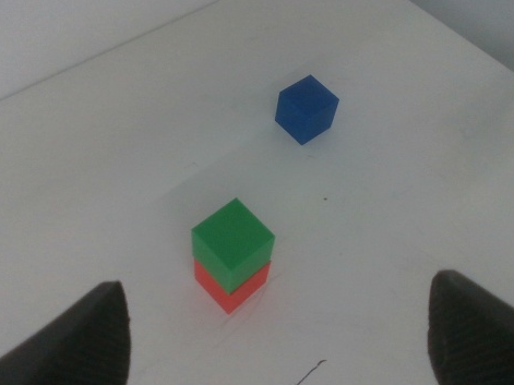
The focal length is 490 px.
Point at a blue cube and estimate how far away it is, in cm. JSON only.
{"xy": [306, 108], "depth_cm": 57.1}
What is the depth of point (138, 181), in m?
0.562
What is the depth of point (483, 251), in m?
0.534
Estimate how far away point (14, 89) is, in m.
0.587
